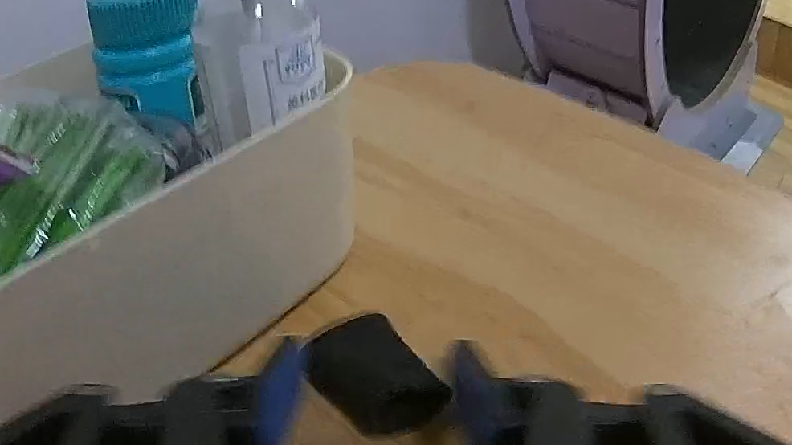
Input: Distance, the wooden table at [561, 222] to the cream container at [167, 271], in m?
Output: Close to 0.153 meters.
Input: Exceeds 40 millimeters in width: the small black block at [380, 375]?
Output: no
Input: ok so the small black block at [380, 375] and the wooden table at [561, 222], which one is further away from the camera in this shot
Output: I'd go with the wooden table.
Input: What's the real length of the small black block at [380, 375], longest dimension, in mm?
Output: I'd guess 38 millimeters.
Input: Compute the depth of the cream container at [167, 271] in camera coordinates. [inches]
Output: Looks like 5.4 inches.
